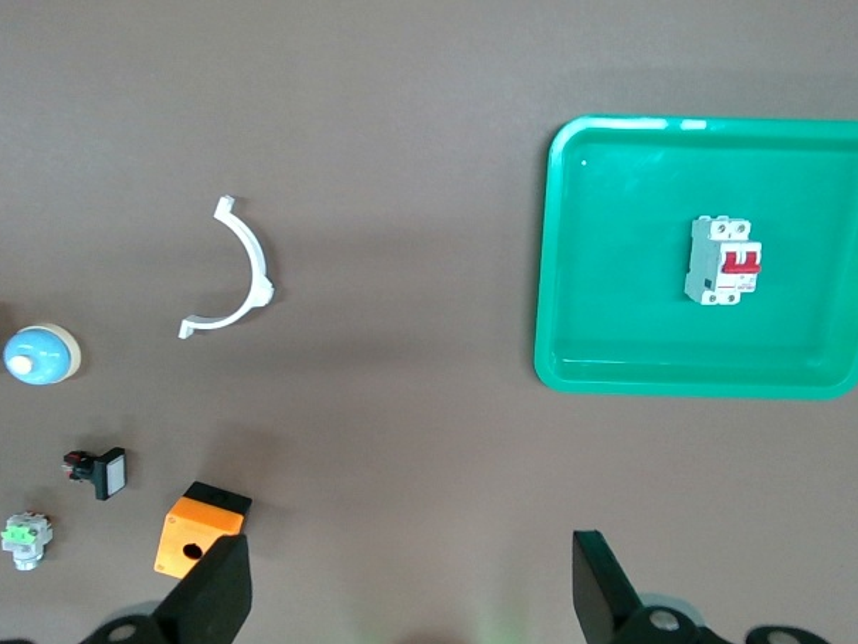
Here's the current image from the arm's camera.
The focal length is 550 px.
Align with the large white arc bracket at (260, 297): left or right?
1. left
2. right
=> 1
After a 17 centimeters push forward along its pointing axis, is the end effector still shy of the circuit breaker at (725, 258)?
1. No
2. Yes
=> 2
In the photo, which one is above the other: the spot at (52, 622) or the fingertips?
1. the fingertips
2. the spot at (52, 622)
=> 1
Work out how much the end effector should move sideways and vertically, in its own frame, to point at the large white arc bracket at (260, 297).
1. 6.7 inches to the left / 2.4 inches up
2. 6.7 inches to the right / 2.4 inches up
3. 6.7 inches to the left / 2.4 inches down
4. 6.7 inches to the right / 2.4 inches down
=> 1
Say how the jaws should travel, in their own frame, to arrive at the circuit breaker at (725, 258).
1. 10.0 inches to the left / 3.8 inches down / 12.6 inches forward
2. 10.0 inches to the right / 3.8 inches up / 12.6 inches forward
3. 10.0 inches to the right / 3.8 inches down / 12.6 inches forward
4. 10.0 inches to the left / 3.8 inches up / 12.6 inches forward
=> 2
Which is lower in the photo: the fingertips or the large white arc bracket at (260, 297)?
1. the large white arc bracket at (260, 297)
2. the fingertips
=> 2
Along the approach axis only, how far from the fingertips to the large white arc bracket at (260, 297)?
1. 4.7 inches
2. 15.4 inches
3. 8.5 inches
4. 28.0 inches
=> 2
